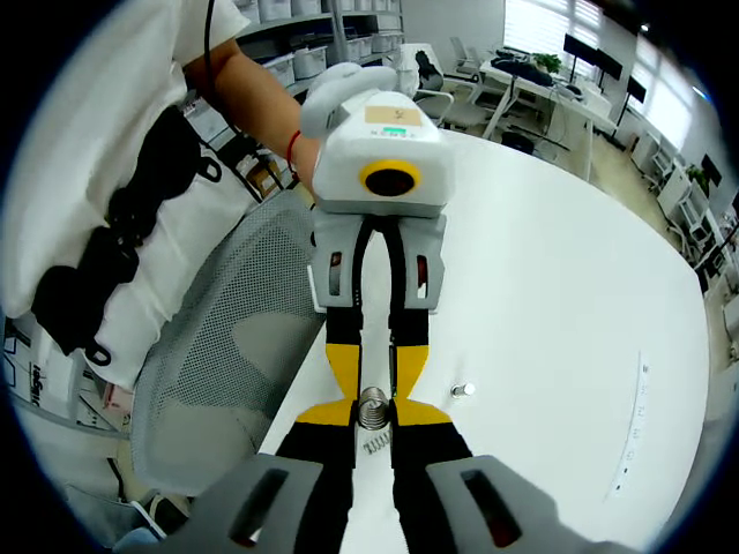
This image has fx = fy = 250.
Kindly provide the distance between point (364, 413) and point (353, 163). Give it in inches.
4.6

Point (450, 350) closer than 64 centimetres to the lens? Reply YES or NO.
YES

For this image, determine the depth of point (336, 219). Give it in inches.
5.9

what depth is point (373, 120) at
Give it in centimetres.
8.9

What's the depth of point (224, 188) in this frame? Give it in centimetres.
21.9

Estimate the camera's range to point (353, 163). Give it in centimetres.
9.6

